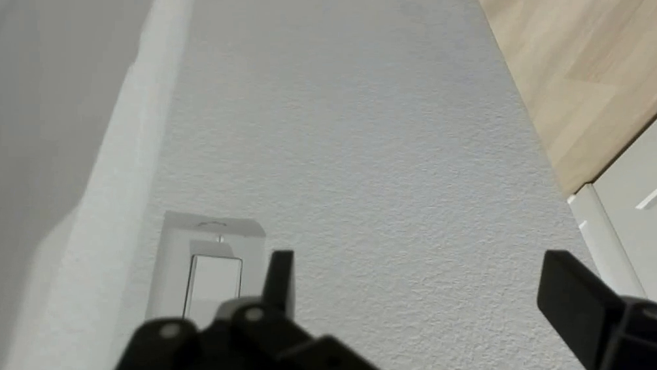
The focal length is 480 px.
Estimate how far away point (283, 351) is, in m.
0.097
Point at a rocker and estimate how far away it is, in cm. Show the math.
Position in the image: (217, 276)
Endpoints: (187, 288), (239, 294)
Span in the image = √((239 - 187)² + (294 - 288)²) = 52 px
True span ≈ 3.3 cm
Depth = focal length × true span / span in the image = 480 × 3.3 / 52 = 30.5 cm
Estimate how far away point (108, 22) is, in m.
0.419
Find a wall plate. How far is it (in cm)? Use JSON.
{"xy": [171, 269], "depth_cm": 31.6}
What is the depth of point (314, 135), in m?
0.427
